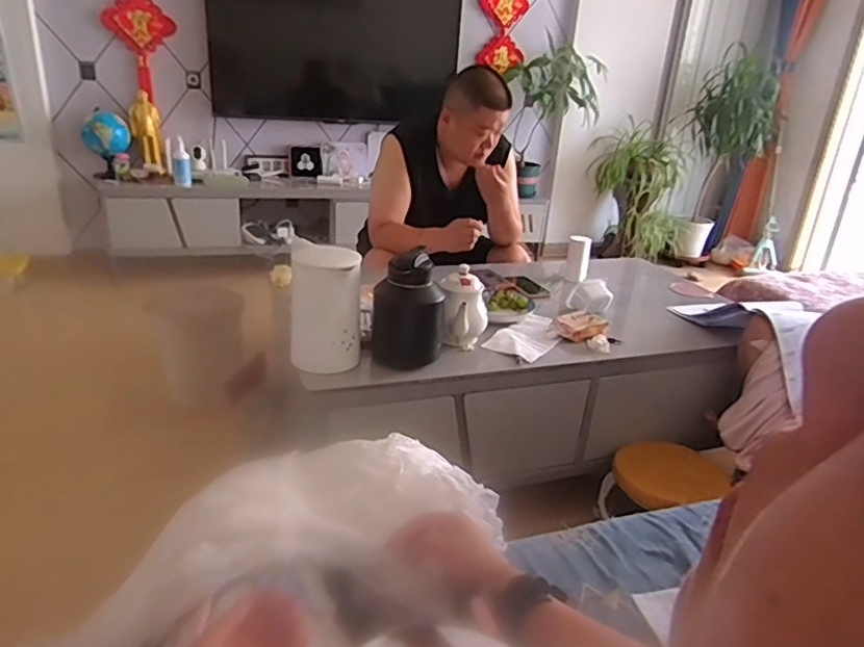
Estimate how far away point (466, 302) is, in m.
1.288
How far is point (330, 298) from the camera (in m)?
1.171
